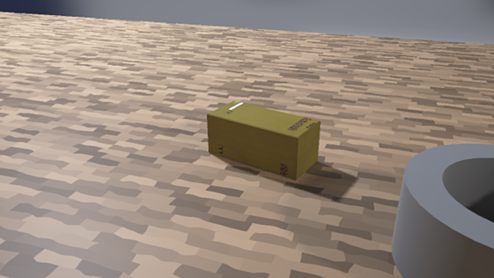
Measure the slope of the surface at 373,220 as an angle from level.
0 degrees.

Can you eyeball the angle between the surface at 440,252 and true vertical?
0 degrees.

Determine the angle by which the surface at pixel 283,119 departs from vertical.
90 degrees.

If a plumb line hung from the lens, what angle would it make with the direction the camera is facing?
65 degrees.

